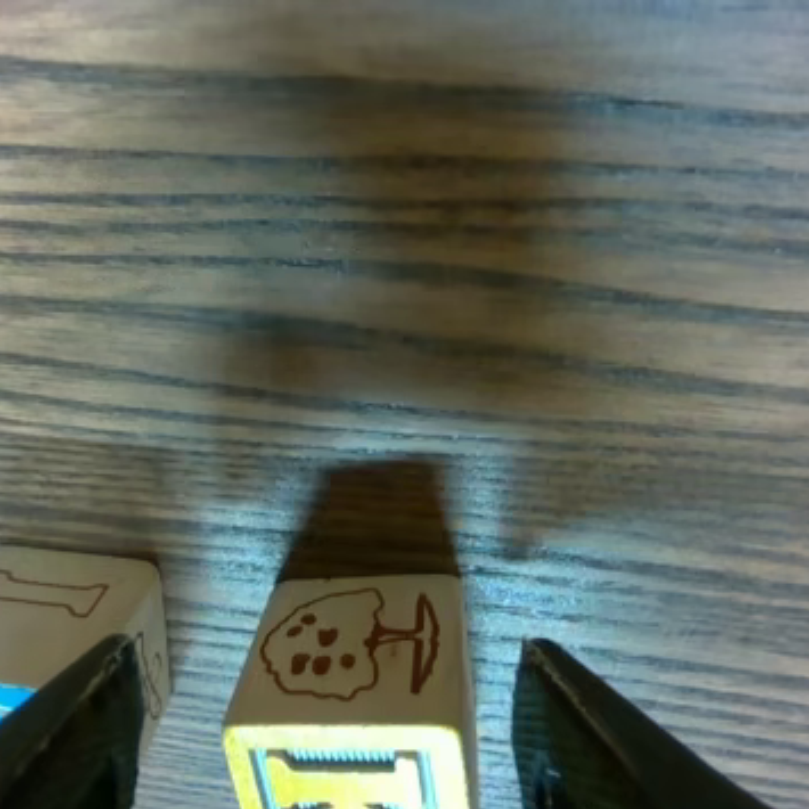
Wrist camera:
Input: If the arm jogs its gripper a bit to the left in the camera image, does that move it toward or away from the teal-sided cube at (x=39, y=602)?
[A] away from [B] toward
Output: B
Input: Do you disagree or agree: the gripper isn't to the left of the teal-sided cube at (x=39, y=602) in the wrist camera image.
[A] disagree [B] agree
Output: B
